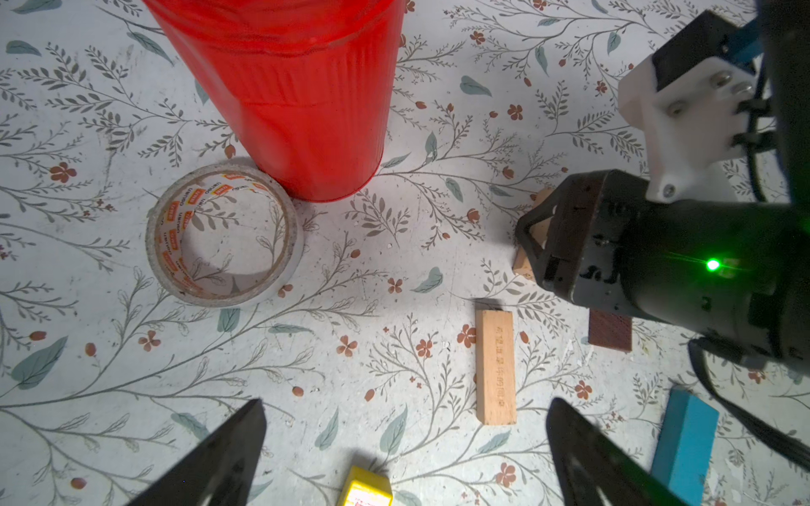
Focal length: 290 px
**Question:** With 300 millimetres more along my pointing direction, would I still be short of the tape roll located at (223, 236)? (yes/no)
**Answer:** No

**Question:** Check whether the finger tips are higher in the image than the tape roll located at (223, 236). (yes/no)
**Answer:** No.

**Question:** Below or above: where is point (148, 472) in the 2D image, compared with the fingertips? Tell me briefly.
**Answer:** In the 2D image, point (148, 472) is below the fingertips.

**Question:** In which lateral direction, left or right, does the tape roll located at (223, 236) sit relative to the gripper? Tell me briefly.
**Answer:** For alignment with the tape roll located at (223, 236), the direction of travel is left.

